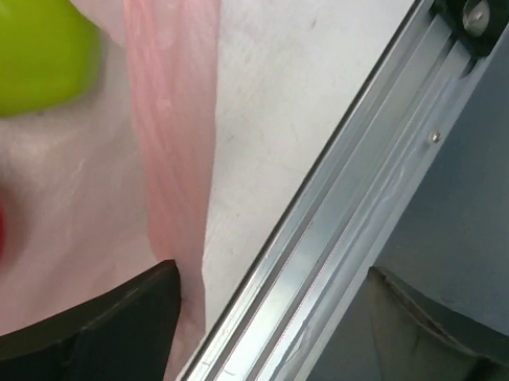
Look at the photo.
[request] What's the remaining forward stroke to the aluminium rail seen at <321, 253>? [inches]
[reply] Estimated 4.0 in.
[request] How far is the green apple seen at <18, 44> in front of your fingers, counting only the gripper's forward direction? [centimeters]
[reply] Close to 7.0 cm.
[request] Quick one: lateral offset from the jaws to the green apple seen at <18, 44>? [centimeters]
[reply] It's 9.9 cm to the left.
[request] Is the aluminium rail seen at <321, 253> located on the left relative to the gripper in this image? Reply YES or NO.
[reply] NO
